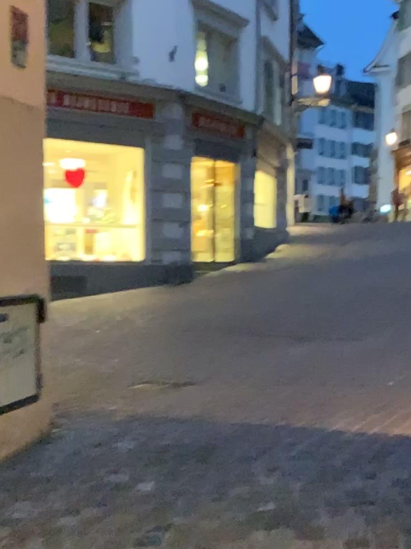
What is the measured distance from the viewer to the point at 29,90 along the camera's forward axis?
4.67 meters

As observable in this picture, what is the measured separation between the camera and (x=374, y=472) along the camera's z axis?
3870mm

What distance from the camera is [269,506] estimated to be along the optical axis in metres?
3.48

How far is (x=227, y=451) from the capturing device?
430 centimetres

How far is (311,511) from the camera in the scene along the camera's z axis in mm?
3402

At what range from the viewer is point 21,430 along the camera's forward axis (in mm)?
4535

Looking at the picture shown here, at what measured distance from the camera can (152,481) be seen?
12.8 ft
